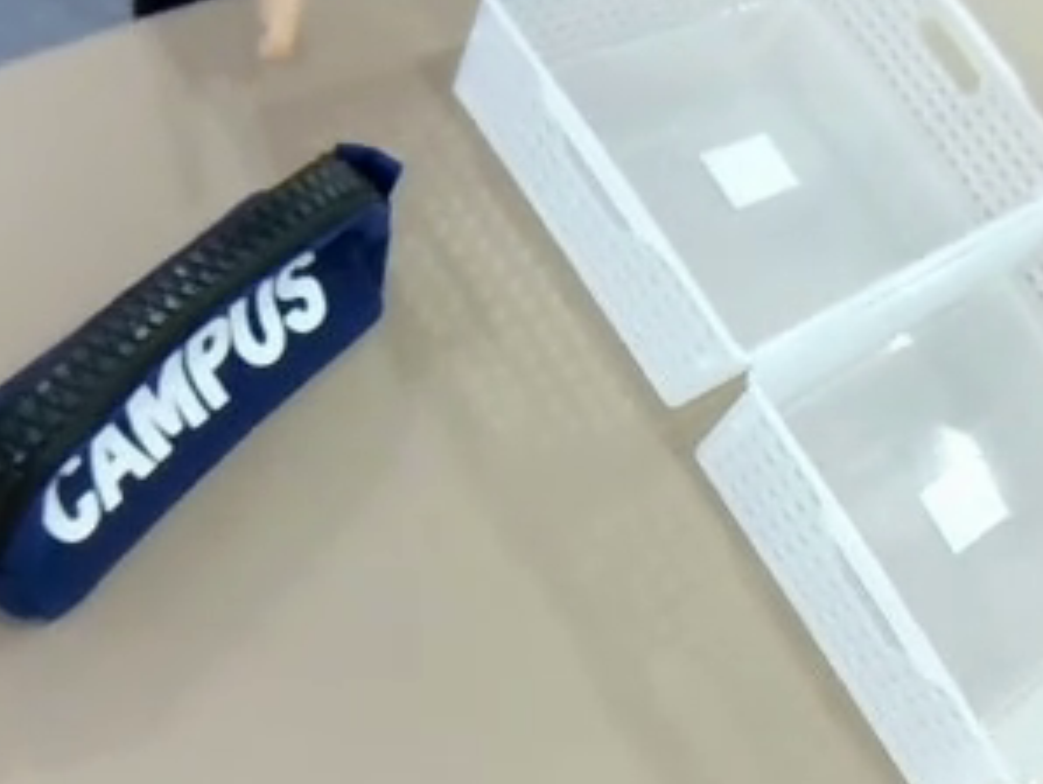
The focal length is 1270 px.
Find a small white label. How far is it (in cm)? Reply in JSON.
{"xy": [964, 502], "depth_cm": 62.9}
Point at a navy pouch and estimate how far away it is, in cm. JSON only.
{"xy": [187, 397], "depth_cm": 45.9}
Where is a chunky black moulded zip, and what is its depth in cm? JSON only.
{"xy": [71, 390], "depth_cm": 37.1}
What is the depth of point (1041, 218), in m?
0.638
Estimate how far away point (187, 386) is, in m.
0.458
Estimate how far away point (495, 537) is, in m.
0.521
